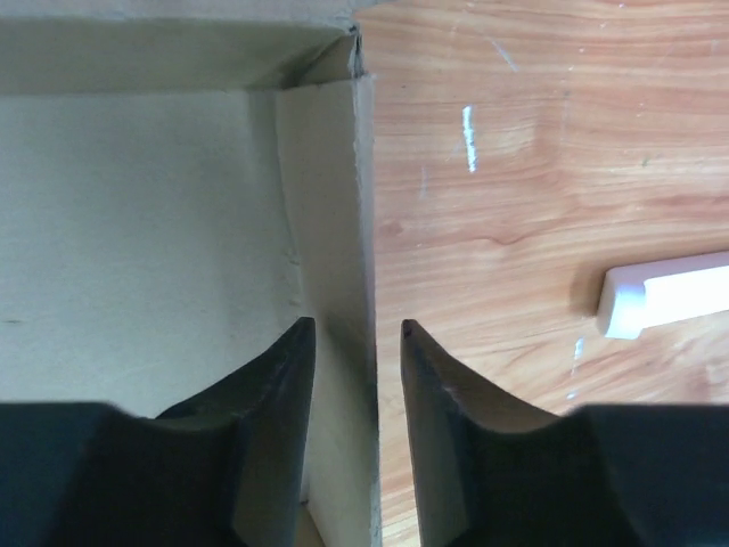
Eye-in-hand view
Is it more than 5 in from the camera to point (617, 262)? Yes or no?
yes
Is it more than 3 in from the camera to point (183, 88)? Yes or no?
yes
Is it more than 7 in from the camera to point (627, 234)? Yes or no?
yes
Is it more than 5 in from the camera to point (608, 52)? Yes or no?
yes
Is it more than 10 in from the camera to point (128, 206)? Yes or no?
no
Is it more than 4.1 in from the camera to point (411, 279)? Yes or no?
yes
